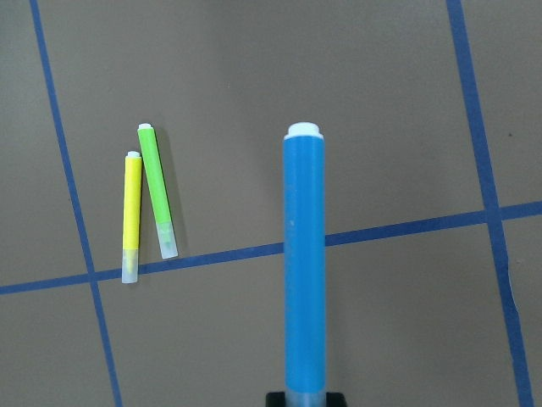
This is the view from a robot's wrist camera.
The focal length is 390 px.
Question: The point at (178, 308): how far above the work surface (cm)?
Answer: 0.0 cm

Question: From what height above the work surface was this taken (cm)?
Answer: 33.6 cm

